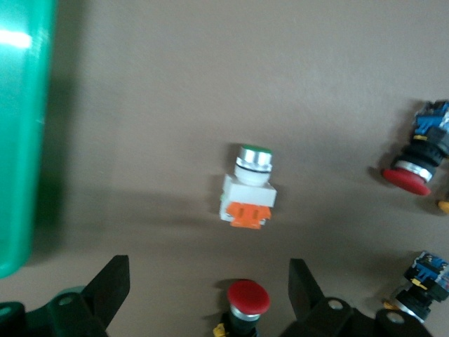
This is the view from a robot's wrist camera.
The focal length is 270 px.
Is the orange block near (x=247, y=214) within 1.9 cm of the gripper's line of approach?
No.

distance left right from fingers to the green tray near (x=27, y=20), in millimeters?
123 to the left

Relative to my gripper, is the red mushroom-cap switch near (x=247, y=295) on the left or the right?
right

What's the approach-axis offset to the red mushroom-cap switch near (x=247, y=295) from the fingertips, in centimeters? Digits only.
7.4

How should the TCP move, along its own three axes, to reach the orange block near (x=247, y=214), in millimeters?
26 to the right / 25 up / 48 forward

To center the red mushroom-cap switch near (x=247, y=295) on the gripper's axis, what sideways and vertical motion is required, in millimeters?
29 to the right / 55 down

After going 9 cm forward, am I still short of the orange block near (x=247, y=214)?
No.

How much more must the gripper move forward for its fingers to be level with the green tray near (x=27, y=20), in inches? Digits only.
1.2

